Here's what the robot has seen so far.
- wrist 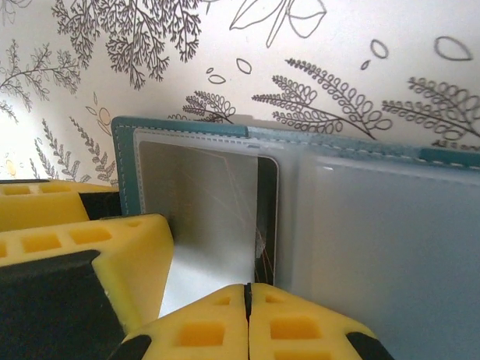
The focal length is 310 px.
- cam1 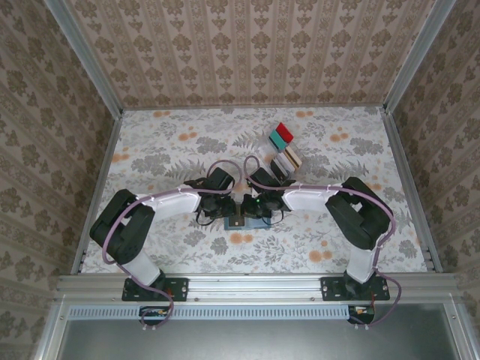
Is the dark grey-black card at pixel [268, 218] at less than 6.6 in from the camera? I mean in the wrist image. yes
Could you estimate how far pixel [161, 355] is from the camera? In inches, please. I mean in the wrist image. 2.3 in
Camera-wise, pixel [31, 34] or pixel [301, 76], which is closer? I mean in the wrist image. pixel [301, 76]
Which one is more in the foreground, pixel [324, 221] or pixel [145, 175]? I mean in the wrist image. pixel [324, 221]
